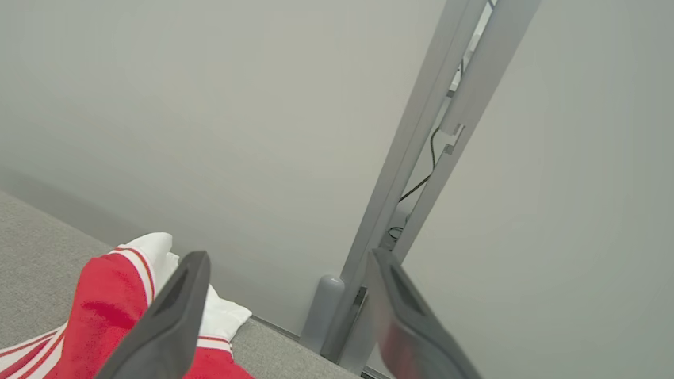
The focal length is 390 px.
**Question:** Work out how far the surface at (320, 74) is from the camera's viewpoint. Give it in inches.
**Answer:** The surface at (320, 74) is at a depth of 16.8 in.

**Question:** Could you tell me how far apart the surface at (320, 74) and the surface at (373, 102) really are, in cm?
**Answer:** The Euclidean distance from the surface at (320, 74) to the surface at (373, 102) measures 6.4 cm.

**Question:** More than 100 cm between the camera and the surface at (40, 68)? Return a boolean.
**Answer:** false

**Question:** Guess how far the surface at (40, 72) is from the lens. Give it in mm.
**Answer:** The surface at (40, 72) appears at a camera distance of 518 mm.

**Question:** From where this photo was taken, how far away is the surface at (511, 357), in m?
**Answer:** The distance from the camera to the surface at (511, 357) is 0.503 m.

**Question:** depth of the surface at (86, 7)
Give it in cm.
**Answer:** The distance between the lens and the surface at (86, 7) is 45.7 cm.

